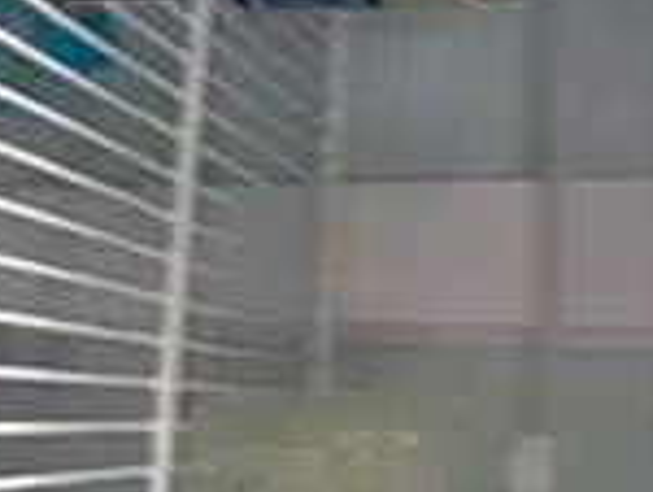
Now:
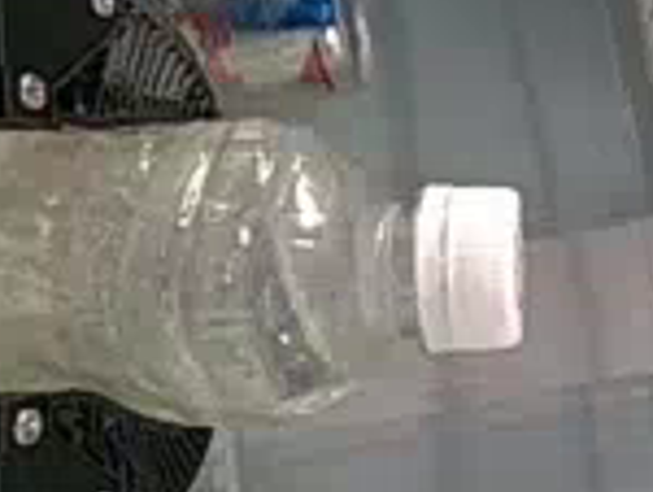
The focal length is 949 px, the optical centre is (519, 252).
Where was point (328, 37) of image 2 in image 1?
out of view
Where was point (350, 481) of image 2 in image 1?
[434, 376]
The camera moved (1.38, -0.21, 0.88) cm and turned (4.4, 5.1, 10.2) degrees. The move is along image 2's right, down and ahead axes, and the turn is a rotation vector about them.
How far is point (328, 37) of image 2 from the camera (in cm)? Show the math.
Same point in image 1: out of view, so can't triangulate
Estimated depth ≈ 38.9 cm
